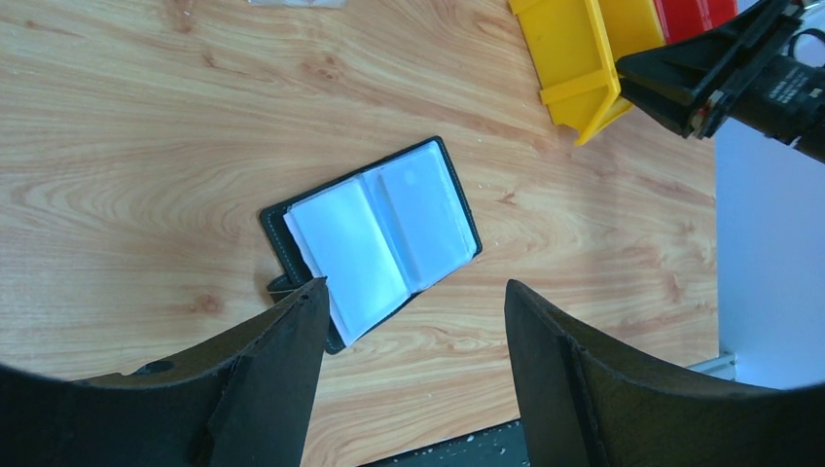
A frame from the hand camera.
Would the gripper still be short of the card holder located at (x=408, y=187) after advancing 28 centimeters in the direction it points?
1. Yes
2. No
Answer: 2
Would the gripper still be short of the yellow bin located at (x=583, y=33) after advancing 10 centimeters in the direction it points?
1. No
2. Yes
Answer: 2
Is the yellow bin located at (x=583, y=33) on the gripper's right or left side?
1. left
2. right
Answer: 2
